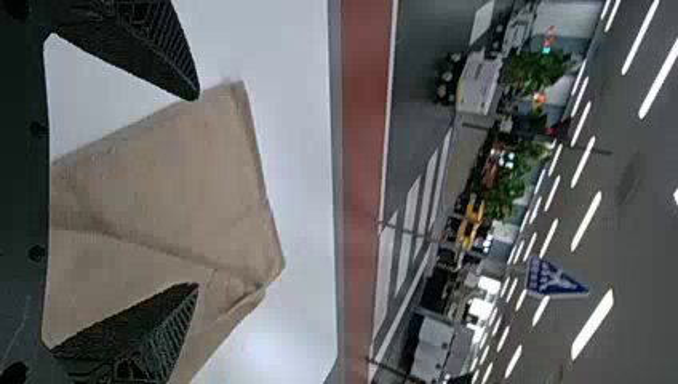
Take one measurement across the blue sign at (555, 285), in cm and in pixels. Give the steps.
Real span ~ 27.2 cm
Edge pixels: (552, 298), (561, 268)
Apparent span = sqrt((561 - 552)**2 + (298 - 268)**2) = 31 px
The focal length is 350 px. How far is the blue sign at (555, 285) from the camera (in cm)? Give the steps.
Depth = focal length * real span / apparent span = 350 * 27.2 / 31 = 307.1 cm
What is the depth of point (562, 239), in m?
6.797
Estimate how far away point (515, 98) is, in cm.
807.2
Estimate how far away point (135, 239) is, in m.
0.321
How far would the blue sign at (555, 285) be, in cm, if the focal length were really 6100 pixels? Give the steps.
Depth = focal length * real span / apparent span = 6100 * 27.2 / 31 = 5352.3 cm
